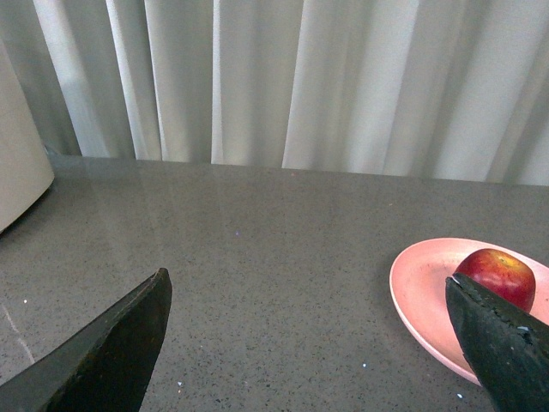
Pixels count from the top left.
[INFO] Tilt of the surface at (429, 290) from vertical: 88°
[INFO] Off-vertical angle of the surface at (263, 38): 6°
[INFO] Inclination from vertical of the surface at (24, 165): 1°
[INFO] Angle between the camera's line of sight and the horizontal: 31°
